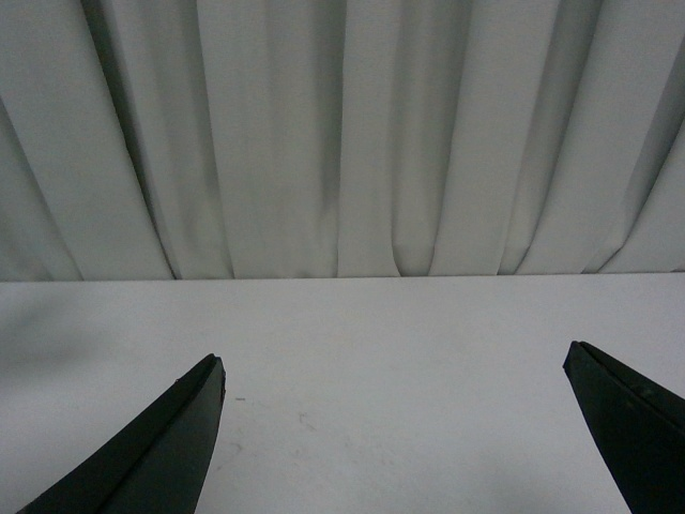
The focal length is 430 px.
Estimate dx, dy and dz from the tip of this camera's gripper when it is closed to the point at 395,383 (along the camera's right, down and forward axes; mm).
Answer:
(47, 104, 342)

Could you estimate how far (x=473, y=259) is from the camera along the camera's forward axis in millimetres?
582

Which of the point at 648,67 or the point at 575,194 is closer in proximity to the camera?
the point at 648,67

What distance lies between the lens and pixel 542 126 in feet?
1.575

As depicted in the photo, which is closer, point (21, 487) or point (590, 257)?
point (21, 487)

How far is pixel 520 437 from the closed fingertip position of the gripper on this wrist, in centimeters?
35.0

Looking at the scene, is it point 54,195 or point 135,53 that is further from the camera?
point 54,195

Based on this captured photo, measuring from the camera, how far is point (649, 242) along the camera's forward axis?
0.561 metres

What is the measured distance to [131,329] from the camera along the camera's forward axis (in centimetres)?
52.2

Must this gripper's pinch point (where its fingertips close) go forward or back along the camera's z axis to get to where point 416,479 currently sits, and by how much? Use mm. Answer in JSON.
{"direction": "forward", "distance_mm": 250}

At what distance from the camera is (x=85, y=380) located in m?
0.454

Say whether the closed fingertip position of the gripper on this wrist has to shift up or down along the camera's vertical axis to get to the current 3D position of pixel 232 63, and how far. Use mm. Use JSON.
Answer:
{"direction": "up", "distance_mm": 224}

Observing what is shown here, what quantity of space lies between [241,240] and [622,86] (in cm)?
46.6

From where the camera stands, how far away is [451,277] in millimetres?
609

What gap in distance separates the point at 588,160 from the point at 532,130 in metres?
0.071

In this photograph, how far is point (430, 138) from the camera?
494mm

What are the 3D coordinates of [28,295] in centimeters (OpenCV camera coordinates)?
(-43.6, 4.6, 58.5)

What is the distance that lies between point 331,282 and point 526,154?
29.7 centimetres

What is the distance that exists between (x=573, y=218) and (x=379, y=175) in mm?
252

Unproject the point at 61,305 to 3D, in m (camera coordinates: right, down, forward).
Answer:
(-0.375, 0.058, 0.563)

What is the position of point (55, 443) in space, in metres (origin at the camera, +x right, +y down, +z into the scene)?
(-0.264, 0.167, 0.387)

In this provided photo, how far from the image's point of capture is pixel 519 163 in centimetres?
48.8

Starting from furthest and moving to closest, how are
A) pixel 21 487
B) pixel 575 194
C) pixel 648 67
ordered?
pixel 575 194
pixel 648 67
pixel 21 487

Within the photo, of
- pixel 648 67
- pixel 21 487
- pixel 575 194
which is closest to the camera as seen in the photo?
pixel 21 487

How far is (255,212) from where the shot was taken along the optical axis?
1.760 feet

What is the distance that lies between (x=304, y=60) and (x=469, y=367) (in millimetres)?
369

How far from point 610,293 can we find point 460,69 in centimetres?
36.4
